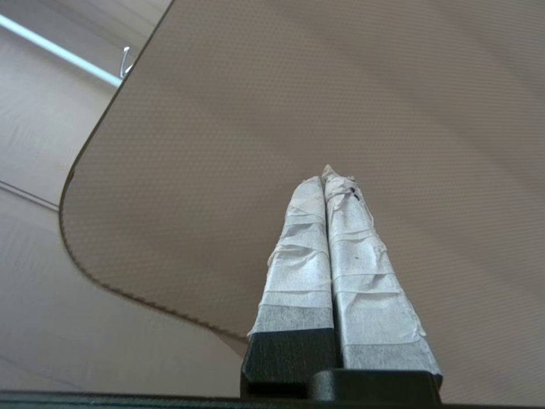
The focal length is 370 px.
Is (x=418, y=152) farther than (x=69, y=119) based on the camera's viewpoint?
No

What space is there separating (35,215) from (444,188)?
1302 millimetres

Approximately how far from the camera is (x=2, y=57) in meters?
1.332

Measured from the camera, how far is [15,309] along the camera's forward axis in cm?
106.2

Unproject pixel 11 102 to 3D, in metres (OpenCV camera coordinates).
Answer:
(-0.886, -0.347, 1.288)

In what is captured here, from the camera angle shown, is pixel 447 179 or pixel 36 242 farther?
pixel 36 242

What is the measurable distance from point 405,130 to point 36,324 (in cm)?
121.3

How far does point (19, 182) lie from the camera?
1.204 metres

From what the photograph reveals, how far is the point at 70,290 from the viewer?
1.137m

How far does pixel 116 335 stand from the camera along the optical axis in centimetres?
111.4

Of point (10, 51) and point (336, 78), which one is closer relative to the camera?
point (336, 78)

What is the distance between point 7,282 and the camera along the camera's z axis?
3.548 feet

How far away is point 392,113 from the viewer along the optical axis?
0.171 metres

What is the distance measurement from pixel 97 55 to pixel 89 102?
0.724 ft

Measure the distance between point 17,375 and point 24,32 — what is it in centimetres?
118.1

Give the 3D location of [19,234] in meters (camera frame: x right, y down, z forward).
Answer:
(-0.764, 0.090, 1.144)

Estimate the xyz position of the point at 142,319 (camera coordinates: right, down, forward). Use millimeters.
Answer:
(-403, 357, 1159)

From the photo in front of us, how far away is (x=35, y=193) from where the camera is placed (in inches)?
47.85

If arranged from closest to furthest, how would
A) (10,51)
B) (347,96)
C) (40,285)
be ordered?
(347,96), (40,285), (10,51)

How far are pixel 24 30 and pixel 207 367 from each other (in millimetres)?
1379

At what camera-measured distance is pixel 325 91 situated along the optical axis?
17.5 cm

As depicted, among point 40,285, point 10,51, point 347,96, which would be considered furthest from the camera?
point 10,51

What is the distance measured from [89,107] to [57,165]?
0.893 feet
